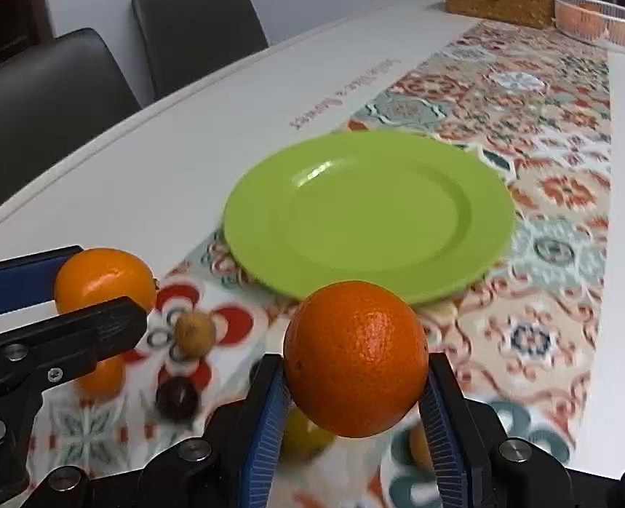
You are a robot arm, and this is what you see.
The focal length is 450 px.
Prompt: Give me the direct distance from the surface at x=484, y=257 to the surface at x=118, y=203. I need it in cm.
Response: 33.3

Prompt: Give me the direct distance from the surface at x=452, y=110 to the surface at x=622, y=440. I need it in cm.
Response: 41.1

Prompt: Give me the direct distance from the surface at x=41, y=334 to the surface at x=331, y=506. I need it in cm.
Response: 15.4

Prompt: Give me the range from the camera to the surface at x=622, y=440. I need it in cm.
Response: 18.4

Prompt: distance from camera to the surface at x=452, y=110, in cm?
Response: 49.2

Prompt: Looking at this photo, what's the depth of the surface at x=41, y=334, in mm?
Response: 100

